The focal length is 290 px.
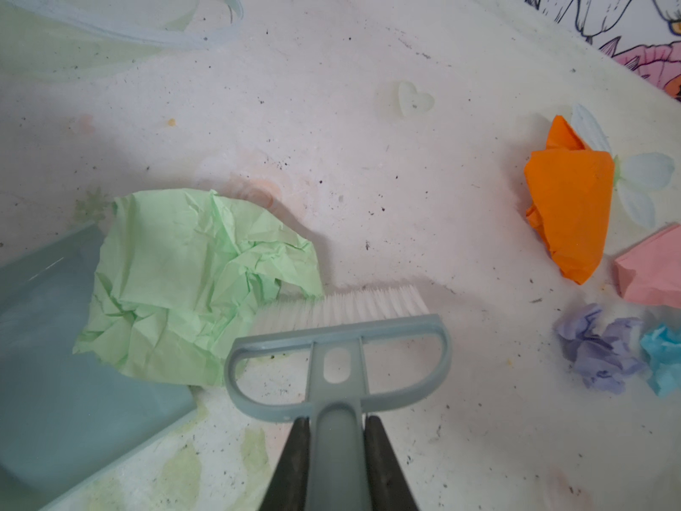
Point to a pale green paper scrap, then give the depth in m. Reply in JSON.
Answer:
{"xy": [198, 288], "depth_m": 0.160}

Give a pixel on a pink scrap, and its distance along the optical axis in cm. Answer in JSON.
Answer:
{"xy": [653, 269], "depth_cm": 23.0}

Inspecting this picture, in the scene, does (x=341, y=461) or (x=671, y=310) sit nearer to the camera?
(x=341, y=461)

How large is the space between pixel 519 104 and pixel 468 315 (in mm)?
190

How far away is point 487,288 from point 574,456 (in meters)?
0.118

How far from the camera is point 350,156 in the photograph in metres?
0.230

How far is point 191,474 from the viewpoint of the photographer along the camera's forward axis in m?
0.161

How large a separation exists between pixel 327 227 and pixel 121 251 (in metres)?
0.125

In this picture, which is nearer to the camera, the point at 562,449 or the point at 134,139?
the point at 562,449

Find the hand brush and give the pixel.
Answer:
(337, 337)

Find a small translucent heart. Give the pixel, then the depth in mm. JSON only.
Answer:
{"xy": [415, 103], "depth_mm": 252}

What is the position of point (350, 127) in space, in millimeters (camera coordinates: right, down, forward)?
(8, -96, 238)

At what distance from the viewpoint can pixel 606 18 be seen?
11.54 inches

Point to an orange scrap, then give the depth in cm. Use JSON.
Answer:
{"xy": [565, 199], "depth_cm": 20.8}

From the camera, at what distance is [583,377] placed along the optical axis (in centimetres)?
18.9

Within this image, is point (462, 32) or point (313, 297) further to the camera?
point (462, 32)

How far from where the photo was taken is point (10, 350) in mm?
164

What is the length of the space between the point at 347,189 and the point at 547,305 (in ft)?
0.565

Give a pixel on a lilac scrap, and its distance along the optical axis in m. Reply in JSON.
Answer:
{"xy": [596, 345], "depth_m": 0.192}

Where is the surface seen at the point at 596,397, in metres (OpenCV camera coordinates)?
(0.184, 0.095, 0.202)

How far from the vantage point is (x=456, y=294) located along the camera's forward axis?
0.210 metres

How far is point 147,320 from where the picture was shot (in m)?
0.159

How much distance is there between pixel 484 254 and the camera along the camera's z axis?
22.2cm
